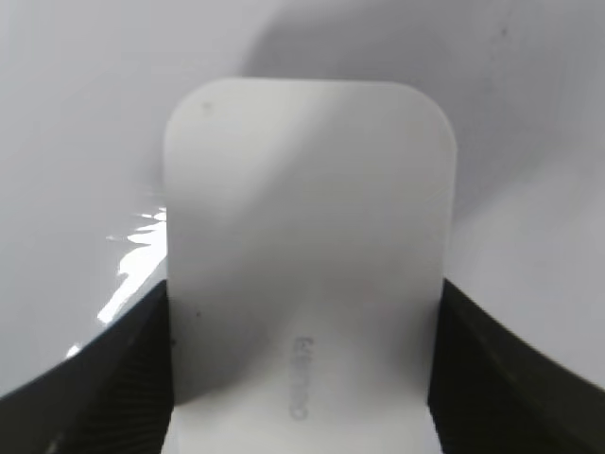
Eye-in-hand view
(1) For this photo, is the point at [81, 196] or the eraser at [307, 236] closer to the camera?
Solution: The eraser at [307, 236].
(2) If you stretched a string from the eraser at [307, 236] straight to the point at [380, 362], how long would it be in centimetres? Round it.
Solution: 3 centimetres.
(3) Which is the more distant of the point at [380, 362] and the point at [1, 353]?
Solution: The point at [1, 353].
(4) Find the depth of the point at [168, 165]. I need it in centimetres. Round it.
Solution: 10 centimetres.
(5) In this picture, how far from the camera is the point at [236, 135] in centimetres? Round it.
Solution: 10 centimetres.
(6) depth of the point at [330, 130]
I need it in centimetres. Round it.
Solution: 10 centimetres.
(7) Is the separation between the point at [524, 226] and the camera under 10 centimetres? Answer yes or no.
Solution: No.
